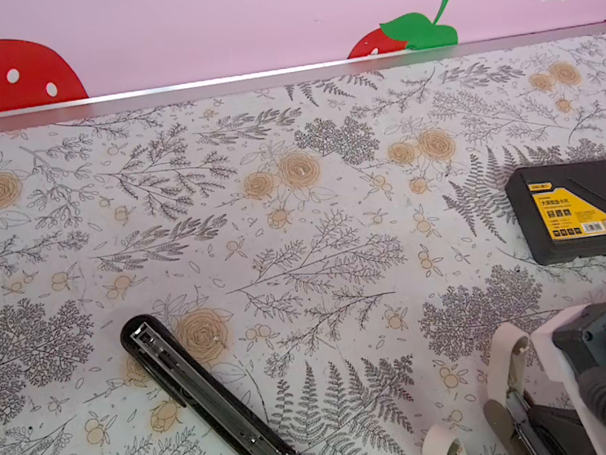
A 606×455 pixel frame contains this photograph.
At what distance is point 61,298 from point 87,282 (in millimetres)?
20

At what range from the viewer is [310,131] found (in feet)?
1.587

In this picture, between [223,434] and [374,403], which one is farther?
[374,403]

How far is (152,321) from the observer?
1.154 ft

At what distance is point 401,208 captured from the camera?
1.443 ft

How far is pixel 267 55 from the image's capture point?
53.4cm

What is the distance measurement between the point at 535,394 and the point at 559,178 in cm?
19.4

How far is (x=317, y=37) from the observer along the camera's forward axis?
53.2 centimetres

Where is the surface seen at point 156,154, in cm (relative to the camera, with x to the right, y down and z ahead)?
(-13.6, -6.4, 46.1)

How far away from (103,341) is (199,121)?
21.6 cm

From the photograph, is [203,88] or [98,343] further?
[203,88]

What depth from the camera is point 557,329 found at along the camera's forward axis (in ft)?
0.743

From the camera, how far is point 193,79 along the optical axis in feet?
1.743

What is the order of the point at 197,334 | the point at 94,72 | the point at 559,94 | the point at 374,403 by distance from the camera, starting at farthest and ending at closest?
1. the point at 559,94
2. the point at 94,72
3. the point at 197,334
4. the point at 374,403

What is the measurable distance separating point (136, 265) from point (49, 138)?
0.159 meters

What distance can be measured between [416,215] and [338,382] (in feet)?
0.537

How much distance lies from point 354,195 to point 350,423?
19.1 centimetres

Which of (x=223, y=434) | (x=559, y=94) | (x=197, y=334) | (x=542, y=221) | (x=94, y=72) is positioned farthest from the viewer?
(x=559, y=94)

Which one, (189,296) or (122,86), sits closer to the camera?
(189,296)

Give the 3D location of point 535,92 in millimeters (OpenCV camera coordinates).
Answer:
(275, -148, 529)

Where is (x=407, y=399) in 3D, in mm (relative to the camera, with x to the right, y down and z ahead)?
(80, 121, 353)

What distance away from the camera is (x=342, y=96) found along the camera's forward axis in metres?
0.510

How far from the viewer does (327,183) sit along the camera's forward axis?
452 millimetres
